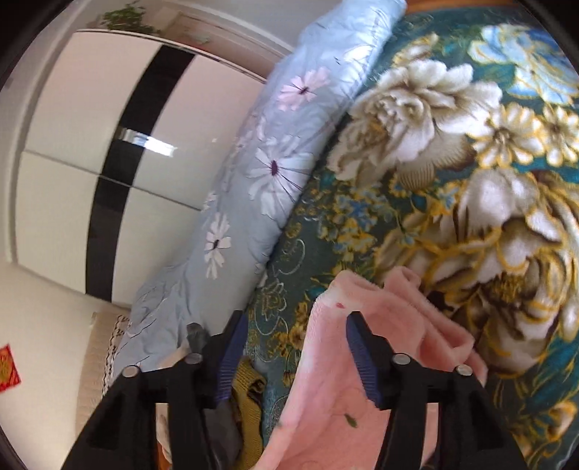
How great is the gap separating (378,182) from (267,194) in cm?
20.2

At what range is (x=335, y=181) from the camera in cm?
33.7

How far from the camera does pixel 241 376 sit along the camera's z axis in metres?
0.329

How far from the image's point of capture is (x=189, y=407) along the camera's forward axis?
0.153ft

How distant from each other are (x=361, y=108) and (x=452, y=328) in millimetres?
357

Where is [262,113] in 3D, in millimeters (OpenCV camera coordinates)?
(-77, -346, 566)

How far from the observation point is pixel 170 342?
66.6 cm

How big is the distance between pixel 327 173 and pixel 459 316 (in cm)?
28.7

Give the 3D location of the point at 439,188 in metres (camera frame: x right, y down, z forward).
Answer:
(0.149, -0.050, 0.185)

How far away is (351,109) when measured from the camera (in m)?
0.355

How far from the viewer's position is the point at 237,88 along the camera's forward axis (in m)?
1.282

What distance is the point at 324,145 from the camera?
373 millimetres

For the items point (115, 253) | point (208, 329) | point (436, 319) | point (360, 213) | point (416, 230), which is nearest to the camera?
point (436, 319)

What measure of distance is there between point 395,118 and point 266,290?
36.2 centimetres

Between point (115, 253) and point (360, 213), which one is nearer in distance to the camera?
point (360, 213)

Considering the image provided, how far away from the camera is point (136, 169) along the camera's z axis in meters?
1.237

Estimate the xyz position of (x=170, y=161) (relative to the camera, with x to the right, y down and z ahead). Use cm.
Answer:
(-80.8, -51.7, 132.0)

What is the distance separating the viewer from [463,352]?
102 mm

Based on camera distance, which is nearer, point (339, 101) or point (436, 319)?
point (436, 319)

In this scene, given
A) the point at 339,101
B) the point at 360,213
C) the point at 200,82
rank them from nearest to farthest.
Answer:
1. the point at 360,213
2. the point at 339,101
3. the point at 200,82

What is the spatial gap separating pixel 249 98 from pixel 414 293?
5.273ft

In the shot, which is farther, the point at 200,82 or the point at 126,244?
the point at 126,244

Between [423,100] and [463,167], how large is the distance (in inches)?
5.04
